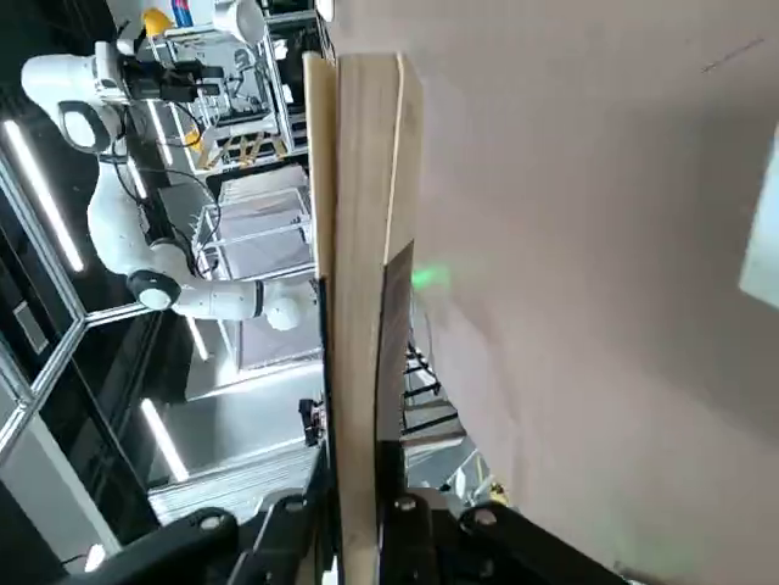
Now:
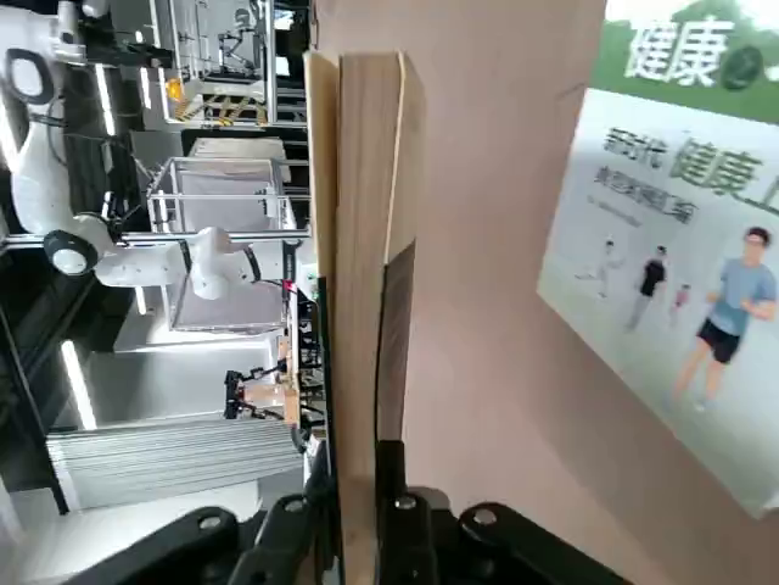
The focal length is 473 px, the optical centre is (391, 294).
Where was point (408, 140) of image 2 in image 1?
moved
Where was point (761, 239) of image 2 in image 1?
out of view
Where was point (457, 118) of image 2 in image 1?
[549, 116]
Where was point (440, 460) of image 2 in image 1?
[590, 467]
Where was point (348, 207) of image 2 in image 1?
moved
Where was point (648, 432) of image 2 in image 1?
out of view
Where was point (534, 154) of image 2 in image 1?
[676, 139]
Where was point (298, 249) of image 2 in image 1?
hidden
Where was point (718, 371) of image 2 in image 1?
out of view
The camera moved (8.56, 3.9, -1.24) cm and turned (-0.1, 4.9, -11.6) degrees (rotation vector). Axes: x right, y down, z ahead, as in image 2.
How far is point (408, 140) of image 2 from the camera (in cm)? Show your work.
Match in image 1: it moved, so can't triangulate
Estimated depth: about 10.6 cm
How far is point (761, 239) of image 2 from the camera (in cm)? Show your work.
Match in image 1: out of view, so can't triangulate
Estimated depth: about 17.0 cm
